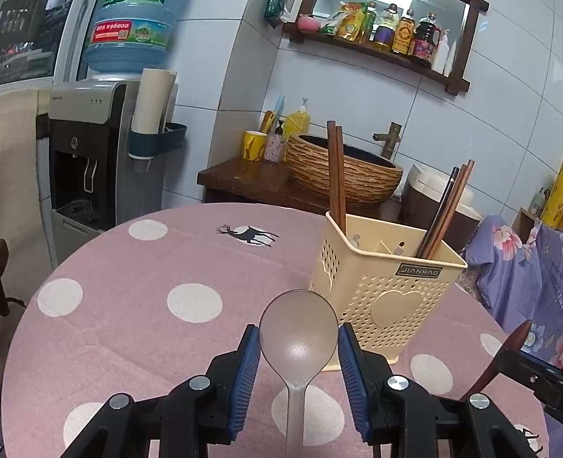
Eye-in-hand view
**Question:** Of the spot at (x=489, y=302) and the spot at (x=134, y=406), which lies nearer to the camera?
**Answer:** Going with the spot at (x=134, y=406).

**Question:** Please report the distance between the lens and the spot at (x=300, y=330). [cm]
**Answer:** 11.3 cm or so.

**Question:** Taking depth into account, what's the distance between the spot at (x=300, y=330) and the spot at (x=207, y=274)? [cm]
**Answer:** Around 28.4 cm, point to point.

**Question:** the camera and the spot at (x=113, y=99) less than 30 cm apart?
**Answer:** No.

